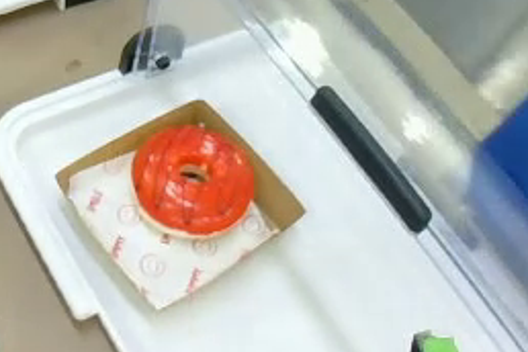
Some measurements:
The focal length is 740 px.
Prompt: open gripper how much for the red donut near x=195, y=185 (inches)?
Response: 3.5 inches

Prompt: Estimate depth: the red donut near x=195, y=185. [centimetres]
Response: 53.9 centimetres

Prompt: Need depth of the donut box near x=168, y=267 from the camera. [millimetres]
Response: 530 millimetres

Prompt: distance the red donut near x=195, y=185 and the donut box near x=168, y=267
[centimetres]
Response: 6.2 centimetres

